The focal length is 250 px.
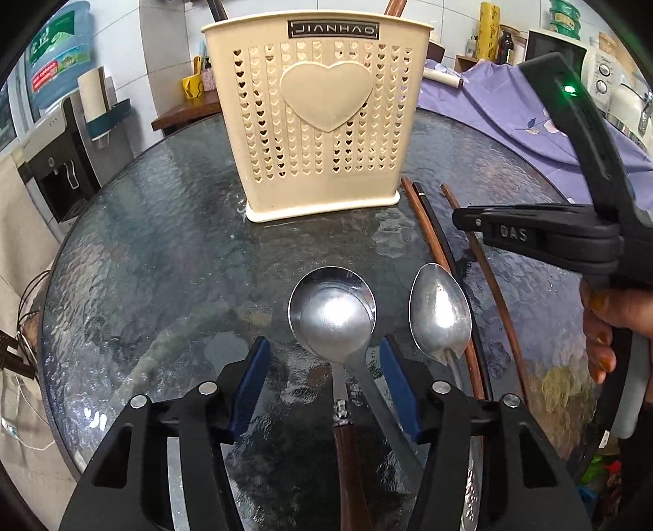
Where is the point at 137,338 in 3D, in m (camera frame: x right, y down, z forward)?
(-0.130, 0.044, 0.132)

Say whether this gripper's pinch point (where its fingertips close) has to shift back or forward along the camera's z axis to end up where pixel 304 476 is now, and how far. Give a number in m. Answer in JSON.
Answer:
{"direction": "back", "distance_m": 0.041}

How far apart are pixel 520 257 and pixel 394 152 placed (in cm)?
14.5

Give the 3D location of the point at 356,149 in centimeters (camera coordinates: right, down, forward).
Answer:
(2.1, -8.9, 16.2)

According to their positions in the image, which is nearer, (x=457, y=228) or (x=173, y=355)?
(x=173, y=355)

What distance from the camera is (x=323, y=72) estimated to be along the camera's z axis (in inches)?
4.42

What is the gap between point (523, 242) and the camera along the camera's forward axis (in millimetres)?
93

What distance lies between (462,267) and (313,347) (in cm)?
12.3

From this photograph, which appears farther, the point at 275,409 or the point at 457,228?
the point at 457,228

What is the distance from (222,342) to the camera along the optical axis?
0.13 metres

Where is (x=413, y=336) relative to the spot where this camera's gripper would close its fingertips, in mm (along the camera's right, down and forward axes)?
(50, 0, 3)

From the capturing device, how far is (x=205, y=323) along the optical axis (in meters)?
0.14

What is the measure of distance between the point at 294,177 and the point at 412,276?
10.9cm

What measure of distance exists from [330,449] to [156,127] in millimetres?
950

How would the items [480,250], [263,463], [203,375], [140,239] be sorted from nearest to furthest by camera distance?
[263,463] < [203,375] < [480,250] < [140,239]

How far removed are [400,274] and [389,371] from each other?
0.08 meters

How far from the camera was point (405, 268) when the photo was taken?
0.17m

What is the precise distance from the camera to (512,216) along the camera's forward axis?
0.313 ft

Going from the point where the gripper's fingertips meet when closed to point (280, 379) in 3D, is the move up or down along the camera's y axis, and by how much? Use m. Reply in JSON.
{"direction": "down", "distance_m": 0.020}

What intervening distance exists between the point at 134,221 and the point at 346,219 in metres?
0.23

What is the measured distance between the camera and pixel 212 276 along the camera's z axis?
16.5 centimetres

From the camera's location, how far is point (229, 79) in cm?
10.4

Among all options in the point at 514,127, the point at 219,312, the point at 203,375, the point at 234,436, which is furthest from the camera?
the point at 514,127

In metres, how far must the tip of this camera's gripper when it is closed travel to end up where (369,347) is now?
0.03

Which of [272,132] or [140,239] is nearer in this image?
[272,132]

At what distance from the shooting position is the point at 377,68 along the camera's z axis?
11.3 centimetres

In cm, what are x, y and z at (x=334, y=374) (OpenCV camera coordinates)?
(0.4, 5.1, 12.2)
